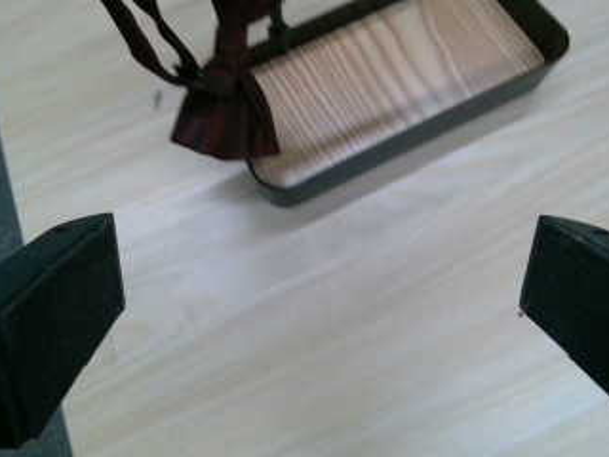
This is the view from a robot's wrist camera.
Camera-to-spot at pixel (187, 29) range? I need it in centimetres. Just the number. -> 29.8
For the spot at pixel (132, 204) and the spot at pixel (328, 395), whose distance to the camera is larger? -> spot at pixel (132, 204)
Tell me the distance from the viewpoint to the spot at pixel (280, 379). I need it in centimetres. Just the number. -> 22.1
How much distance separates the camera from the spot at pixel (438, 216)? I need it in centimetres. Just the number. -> 24.4
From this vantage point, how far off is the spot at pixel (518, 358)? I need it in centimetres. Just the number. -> 21.8
